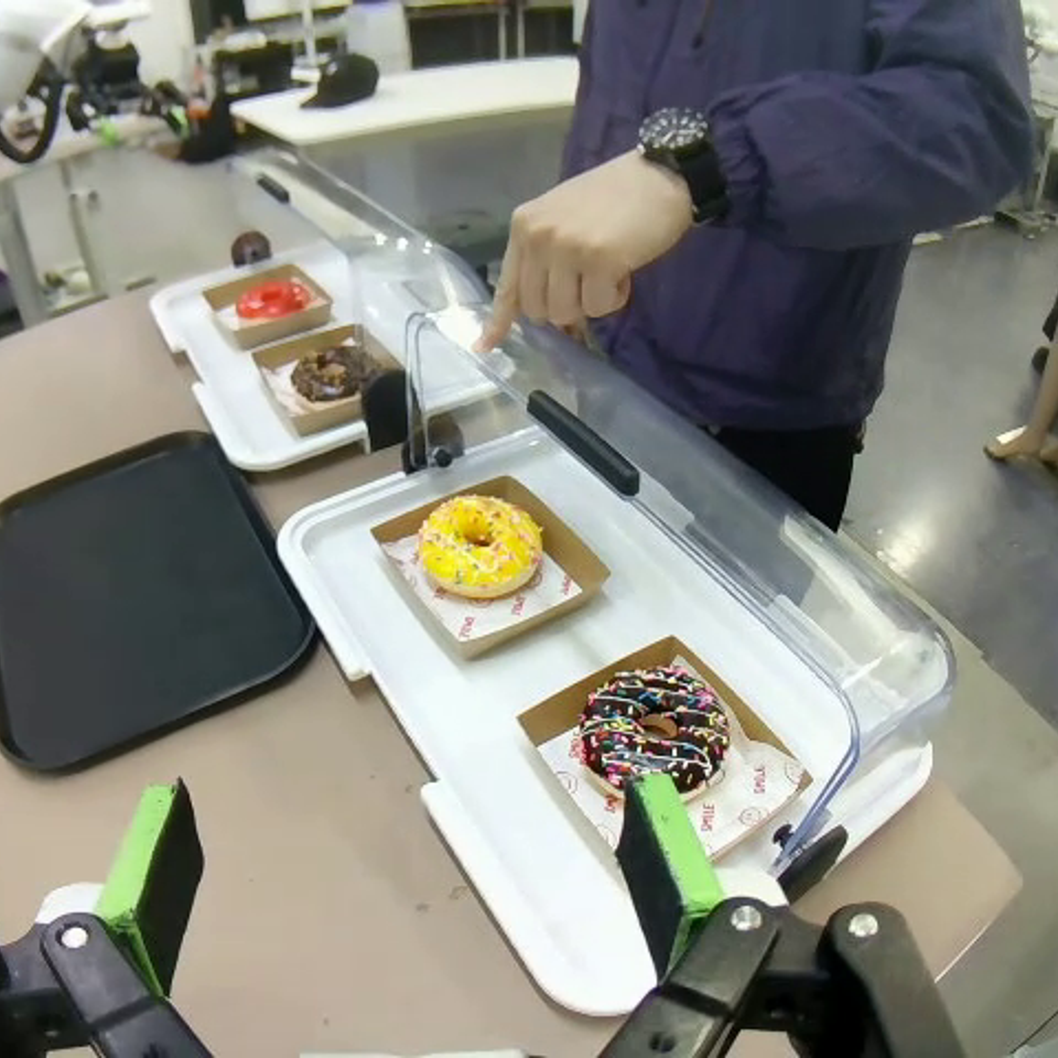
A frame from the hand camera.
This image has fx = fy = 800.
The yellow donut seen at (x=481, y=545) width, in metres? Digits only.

0.090

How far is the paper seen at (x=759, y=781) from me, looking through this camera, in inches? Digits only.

17.3

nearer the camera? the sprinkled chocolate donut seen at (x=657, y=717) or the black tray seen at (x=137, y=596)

sprinkled chocolate donut

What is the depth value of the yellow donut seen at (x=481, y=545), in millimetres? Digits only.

610

